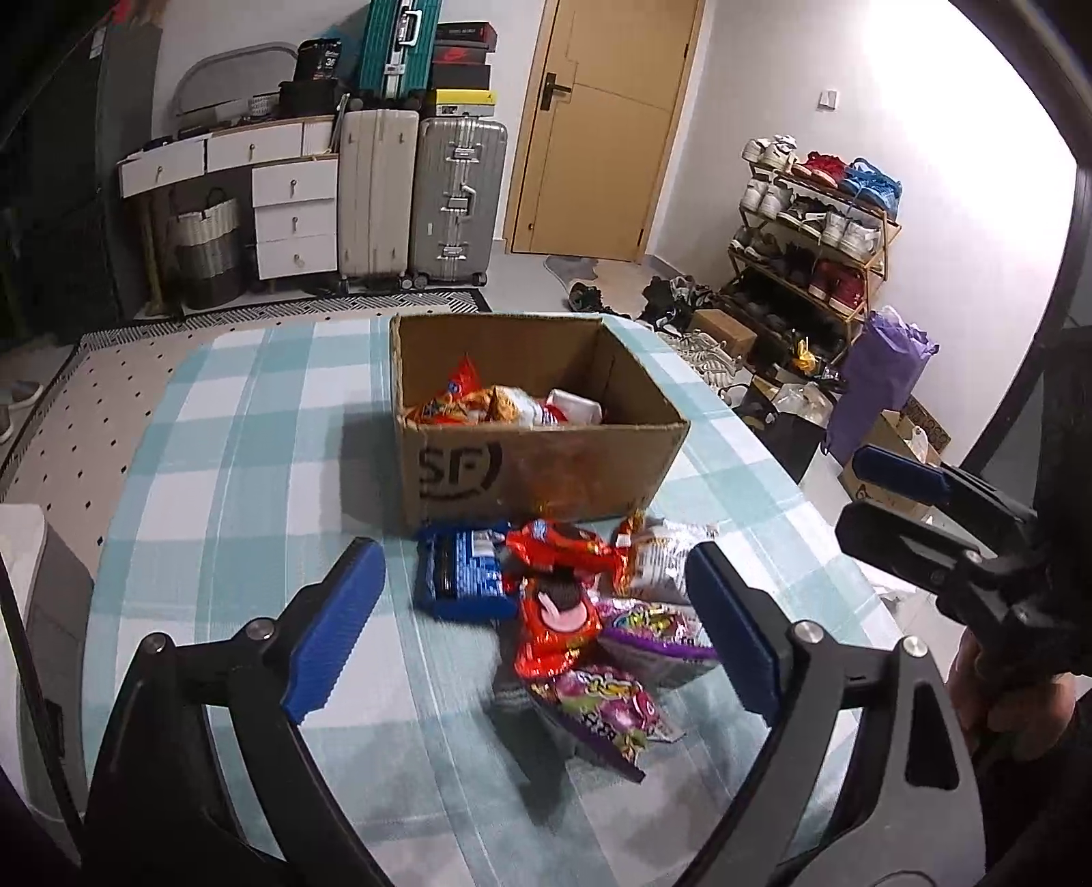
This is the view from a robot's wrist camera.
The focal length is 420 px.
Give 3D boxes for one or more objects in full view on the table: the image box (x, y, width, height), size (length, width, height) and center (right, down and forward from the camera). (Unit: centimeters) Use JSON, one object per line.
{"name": "purple snack bag", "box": [528, 665, 133, 118], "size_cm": [7.4, 4.7, 6.5], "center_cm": [2.9, 15.2, 19.4]}
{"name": "blue snack package", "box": [424, 529, 94, 94], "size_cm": [6.0, 5.3, 3.1], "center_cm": [-5.3, 9.2, 26.4]}

